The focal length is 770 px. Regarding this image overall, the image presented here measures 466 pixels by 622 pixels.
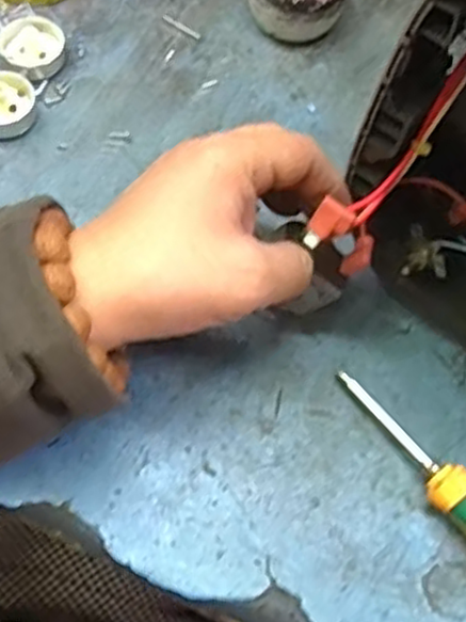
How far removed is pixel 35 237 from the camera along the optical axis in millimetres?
304

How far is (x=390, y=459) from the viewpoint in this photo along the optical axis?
15.70 inches

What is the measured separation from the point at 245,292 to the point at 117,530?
13.7 centimetres

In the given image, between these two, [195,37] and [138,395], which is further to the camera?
[195,37]

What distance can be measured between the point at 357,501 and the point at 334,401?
5.3 centimetres

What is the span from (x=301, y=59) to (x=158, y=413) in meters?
0.264

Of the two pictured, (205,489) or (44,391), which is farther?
(205,489)

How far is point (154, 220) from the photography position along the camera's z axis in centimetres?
31.6

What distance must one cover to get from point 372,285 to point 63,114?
0.716ft

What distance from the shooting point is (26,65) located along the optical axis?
48.1cm

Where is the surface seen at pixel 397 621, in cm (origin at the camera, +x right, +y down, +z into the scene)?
(7.7, 14.5, 36.7)

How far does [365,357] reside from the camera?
423 mm

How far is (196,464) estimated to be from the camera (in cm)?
38.9

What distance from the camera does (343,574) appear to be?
37.4 centimetres

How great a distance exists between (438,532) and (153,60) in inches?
13.22

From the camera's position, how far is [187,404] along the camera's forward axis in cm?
40.3

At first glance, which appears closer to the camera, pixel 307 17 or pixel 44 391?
pixel 44 391

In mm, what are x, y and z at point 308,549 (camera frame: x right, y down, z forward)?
(36, 115, 377)

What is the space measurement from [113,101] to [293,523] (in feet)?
0.920

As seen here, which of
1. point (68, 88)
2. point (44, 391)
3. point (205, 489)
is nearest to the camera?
point (44, 391)

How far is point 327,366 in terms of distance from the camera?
1.374 feet

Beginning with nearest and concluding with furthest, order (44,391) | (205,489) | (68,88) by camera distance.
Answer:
(44,391), (205,489), (68,88)

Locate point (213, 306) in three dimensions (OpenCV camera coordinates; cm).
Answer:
(-0.8, -0.2, 32.0)
